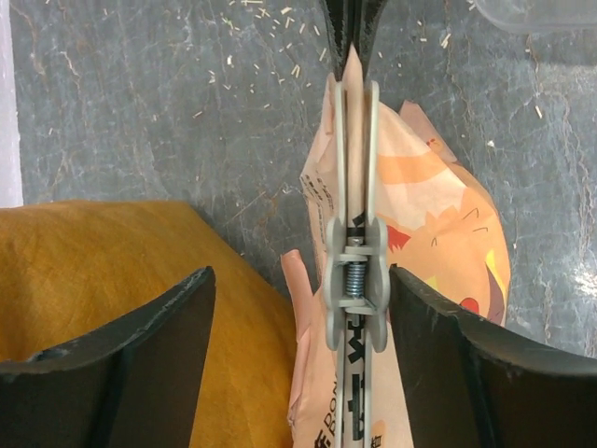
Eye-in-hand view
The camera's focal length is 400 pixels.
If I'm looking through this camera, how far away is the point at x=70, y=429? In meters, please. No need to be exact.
around 0.06 m
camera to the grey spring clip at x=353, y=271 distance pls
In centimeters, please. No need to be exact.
around 14 cm
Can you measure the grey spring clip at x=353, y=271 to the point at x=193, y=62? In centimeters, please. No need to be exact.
around 32 cm
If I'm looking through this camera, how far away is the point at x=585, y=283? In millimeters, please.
around 258 mm
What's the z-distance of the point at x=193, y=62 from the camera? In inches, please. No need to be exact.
around 15 in
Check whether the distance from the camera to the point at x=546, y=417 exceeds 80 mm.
no
